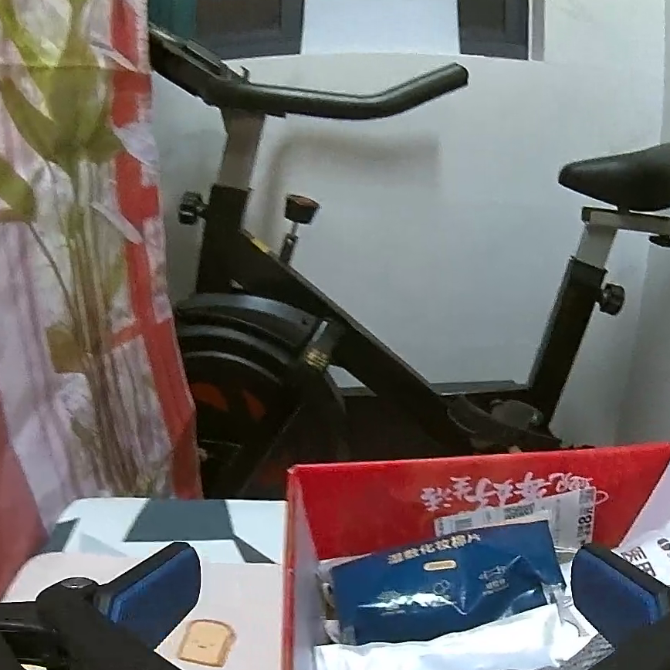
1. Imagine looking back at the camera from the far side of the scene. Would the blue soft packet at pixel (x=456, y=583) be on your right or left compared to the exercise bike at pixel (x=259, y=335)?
Left
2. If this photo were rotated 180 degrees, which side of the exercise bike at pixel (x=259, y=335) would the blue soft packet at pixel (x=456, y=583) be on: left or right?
Left
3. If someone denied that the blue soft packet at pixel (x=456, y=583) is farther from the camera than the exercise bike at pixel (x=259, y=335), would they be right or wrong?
Right
